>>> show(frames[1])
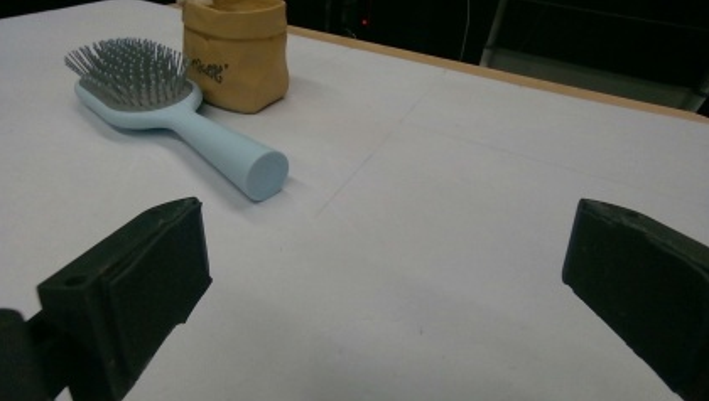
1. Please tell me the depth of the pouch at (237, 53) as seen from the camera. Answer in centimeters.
26.5
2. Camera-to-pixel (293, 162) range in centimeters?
24.7
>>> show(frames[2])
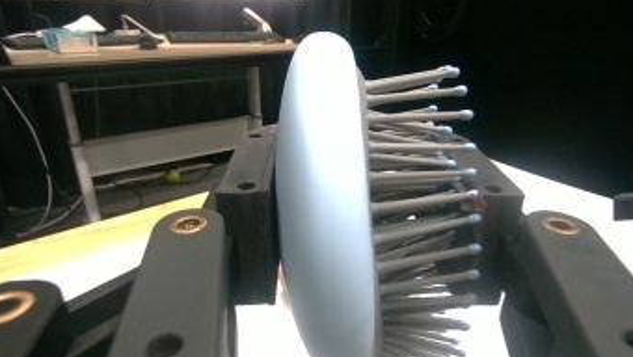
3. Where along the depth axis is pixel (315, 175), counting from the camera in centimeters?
7.6
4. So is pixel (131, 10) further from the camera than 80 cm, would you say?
Yes.
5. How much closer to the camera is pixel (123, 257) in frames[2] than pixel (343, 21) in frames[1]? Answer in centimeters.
146.1
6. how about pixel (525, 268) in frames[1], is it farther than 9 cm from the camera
Yes.
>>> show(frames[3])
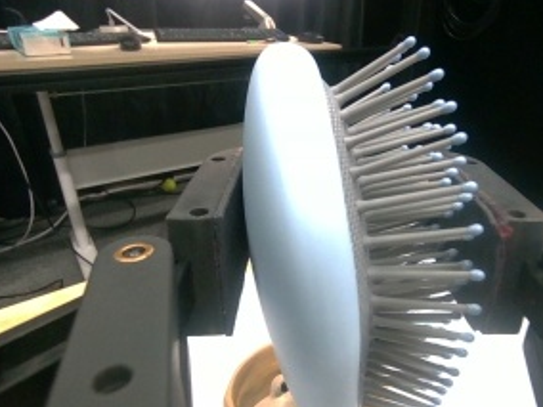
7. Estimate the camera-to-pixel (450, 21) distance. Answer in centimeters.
131.2
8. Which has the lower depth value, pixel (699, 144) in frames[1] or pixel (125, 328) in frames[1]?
pixel (125, 328) in frames[1]
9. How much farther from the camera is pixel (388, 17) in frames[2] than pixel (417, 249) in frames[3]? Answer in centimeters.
142.3
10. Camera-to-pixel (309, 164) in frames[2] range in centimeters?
7.7
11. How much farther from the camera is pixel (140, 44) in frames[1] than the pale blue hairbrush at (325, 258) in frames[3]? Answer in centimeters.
21.4
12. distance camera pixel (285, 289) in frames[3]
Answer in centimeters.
7.7
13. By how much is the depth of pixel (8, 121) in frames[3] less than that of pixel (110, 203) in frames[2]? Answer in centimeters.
48.5
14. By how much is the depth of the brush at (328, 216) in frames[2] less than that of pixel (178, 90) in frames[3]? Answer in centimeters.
156.6
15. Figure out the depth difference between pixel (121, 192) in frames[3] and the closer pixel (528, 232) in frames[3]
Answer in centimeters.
197.7
